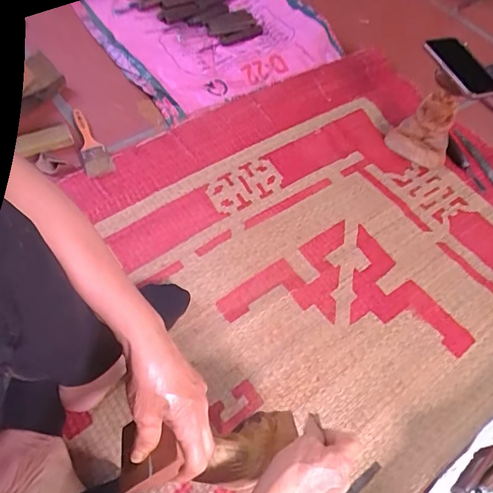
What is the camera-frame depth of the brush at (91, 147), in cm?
80.5
